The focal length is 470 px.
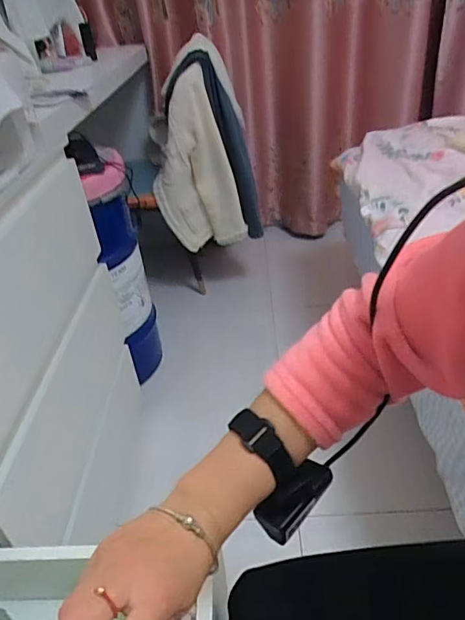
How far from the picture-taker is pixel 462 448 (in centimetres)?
64.8

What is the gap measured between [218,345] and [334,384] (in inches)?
55.02

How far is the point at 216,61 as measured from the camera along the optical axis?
1319mm

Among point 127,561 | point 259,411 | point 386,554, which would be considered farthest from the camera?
point 386,554

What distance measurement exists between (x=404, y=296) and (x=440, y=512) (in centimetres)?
86.8

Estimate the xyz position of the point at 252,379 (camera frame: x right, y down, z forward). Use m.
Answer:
(0.077, 0.270, 1.817)

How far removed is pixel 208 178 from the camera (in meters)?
1.518

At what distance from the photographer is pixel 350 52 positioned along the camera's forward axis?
7.192 ft

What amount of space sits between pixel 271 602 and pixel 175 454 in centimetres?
118.7

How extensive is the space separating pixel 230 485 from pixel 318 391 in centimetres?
9.9

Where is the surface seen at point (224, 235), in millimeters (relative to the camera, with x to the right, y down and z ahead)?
(-29, -267, 1667)

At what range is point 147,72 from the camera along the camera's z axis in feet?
4.938

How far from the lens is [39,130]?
2.500 feet

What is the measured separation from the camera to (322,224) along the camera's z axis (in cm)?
221.0

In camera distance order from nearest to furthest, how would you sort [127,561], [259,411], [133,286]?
[127,561], [259,411], [133,286]

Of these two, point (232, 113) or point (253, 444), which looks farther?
point (232, 113)

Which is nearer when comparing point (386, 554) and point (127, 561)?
point (127, 561)

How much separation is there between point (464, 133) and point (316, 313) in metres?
0.779

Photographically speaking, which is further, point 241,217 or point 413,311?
point 241,217

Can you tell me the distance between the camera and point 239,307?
1760 millimetres

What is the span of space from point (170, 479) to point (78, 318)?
0.777 metres

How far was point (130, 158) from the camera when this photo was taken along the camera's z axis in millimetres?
1635

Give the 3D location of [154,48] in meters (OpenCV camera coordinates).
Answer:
(-0.257, -0.859, 1.539)
